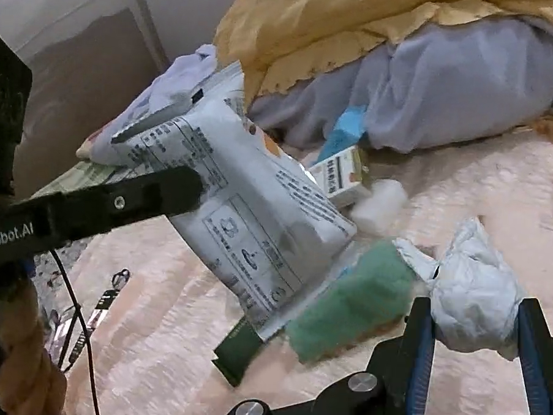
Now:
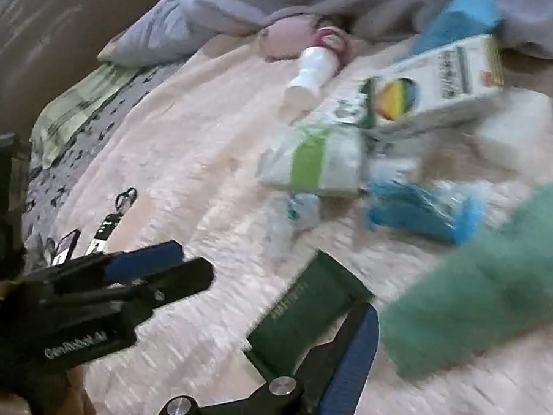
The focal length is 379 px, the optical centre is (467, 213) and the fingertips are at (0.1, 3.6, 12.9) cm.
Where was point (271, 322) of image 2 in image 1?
[229, 341]
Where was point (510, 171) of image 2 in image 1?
[376, 236]
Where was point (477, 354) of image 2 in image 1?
[347, 348]
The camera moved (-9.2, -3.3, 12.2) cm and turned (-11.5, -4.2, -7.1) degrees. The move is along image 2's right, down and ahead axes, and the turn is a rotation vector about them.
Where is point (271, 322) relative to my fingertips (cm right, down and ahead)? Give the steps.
Match in image 1: (229, 341)
Lens distortion: too large to triangulate
Depth by eye ≈ 19.9 cm
Right of the camera ≈ -11.8 cm
Down from the camera ≈ 6.5 cm
From the fingertips = (right, down, depth) - fingertips = (-11.8, 6.5, 19.9) - (0.1, 3.6, 12.9) = (-11.9, 2.9, 7.0) cm
Would closing now pinch that exact spot? no
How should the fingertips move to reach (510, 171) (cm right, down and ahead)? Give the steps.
Match in image 1: (376, 236)
Lens distortion: small
Corrected for the turn = (376, 236) rotated by (11.5, 4.2, 7.1) degrees = (407, 150)
Disparity in x = 407 - 510 = -103 px
Pixels from centre = 407 - 467 = -60 px
Depth = (focal length · move right - pixels from centre · move ahead) / disparity = (379 · (-9.2) - (-60) · 12.2) / (-103) = (-3486.8 - (-732)) / (-103) = -2754.8 / (-103) = 26.7 cm
Right of the camera = (x - centre x) · depth / focal length = (510 - 467) · 26.7 / 379 = 3.0 cm
Down from the camera = (y - centre y) · depth / focal length = (171 - 213) · 26.7 / 379 = -3.0 cm
From the fingertips = (right, down, depth) - fingertips = (3.0, -3.0, 26.7) - (0.1, 3.6, 12.9) = (2.9, -6.6, 13.8) cm
Would closing now pinch that exact spot? no
